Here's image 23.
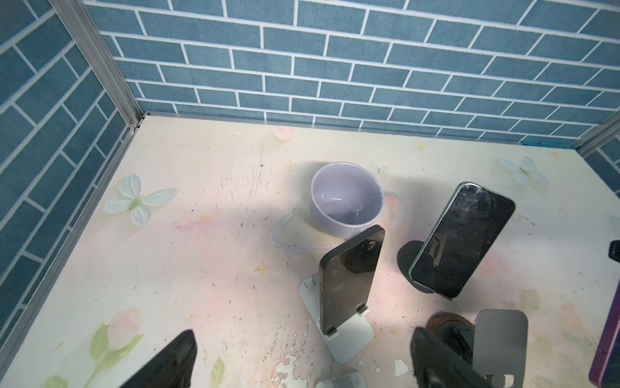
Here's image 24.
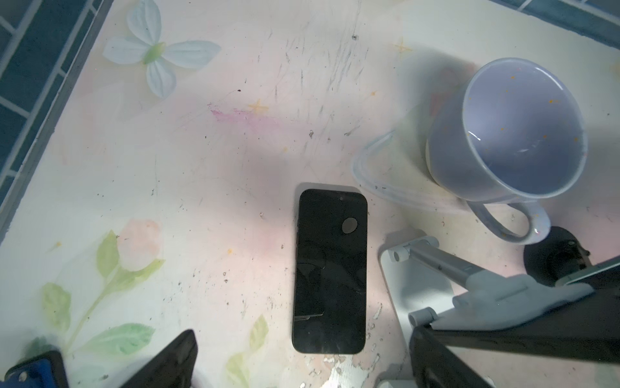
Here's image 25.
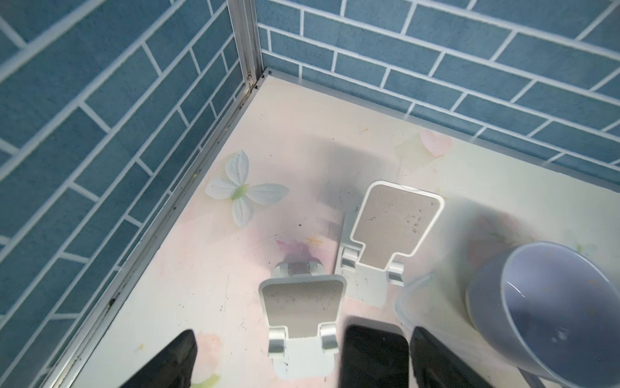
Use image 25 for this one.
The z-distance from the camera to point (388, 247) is nine inches.
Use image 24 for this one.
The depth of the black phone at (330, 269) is nine inches.
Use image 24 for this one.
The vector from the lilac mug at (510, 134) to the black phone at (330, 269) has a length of nine inches.
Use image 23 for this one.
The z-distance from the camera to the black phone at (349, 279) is nine inches.
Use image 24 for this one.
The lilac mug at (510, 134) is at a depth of nine inches.
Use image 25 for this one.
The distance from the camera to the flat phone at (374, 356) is ten inches.
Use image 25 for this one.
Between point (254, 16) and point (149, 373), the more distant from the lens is point (254, 16).
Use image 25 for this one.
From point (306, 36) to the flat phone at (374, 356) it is eighteen inches.
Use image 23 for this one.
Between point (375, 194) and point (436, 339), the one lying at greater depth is point (375, 194).
